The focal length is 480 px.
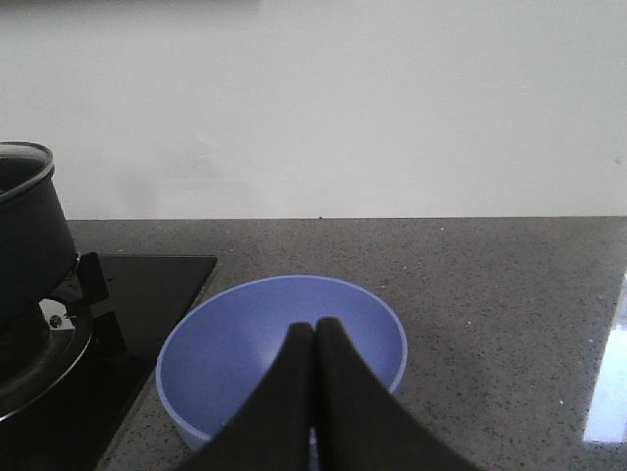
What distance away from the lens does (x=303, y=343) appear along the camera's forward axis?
0.324 feet

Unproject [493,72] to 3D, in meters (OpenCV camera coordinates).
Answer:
(0.186, -0.162, 0.512)

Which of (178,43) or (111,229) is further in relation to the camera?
(111,229)

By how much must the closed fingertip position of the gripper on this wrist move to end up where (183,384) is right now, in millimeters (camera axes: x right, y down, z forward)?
(-85, 68, 186)

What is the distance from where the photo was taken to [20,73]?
57.2 centimetres

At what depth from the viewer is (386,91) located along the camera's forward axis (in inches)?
21.01

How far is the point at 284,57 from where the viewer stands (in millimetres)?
530

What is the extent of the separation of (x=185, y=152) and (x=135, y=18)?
0.509ft

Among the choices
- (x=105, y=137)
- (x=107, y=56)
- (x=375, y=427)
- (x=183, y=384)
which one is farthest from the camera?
(x=105, y=137)

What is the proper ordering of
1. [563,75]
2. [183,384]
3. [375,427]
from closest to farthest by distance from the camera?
[375,427], [183,384], [563,75]

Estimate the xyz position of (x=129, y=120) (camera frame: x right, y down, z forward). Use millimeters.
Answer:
(-226, -127, 582)

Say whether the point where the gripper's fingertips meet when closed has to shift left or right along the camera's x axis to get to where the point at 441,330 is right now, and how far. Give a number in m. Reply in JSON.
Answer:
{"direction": "right", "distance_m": 0.104}

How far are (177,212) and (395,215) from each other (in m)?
0.28

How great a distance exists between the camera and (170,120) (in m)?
0.57

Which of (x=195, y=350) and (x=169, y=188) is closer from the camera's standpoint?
(x=195, y=350)

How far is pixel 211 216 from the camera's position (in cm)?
62.9

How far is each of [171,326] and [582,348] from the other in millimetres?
339

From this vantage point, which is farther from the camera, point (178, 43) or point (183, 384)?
point (178, 43)

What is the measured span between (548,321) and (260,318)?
0.24 meters

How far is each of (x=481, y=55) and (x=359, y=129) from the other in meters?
0.15

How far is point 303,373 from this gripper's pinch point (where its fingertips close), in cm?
3.1

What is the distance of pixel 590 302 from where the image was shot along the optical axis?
424 mm

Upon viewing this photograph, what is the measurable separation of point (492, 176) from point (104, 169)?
1.573ft

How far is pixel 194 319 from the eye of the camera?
32.7cm

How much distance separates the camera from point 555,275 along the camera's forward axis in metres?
0.46

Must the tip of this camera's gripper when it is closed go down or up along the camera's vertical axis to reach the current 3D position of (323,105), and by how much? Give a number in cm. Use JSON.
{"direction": "up", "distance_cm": 16.9}

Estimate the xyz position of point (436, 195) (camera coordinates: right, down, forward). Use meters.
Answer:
(0.144, -0.036, 0.581)
